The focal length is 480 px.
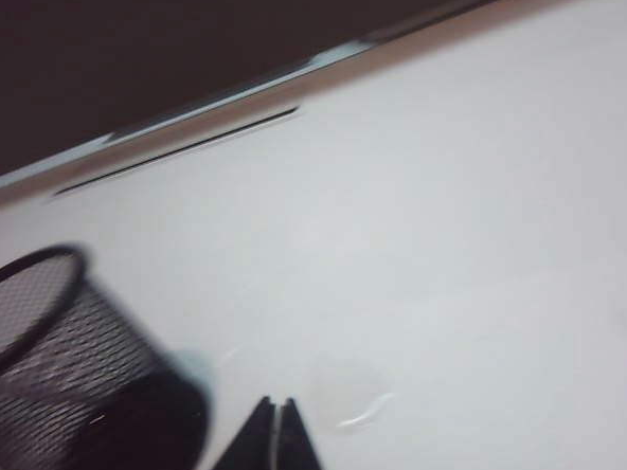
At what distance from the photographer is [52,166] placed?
2.660 feet

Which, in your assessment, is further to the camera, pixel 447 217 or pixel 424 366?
pixel 447 217

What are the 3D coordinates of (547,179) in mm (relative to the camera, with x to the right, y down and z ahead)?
(136, -32, 277)

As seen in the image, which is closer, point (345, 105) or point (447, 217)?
point (447, 217)

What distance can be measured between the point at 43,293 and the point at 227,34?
0.508m

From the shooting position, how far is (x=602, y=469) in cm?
15.2

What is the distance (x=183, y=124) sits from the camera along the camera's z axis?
0.705 meters

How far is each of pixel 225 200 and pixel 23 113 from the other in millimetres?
500

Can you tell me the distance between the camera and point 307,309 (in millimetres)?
271

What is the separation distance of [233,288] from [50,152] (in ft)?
2.052

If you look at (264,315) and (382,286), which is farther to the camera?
(264,315)

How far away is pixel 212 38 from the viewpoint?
642 millimetres

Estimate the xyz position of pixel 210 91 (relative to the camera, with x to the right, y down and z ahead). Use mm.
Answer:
(-148, -206, 695)

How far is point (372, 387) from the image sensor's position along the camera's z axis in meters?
0.212

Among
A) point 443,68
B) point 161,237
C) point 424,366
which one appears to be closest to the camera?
point 424,366

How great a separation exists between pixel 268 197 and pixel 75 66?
1.496 ft

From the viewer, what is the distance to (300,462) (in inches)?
3.15

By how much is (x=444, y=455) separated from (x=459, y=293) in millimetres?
81

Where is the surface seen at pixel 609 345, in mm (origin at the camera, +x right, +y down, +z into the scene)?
(114, 43, 184)

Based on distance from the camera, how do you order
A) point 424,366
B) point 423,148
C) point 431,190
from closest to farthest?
point 424,366, point 431,190, point 423,148

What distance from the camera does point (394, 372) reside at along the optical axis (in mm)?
214

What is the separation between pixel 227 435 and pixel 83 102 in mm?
651

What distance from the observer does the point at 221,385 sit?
250mm
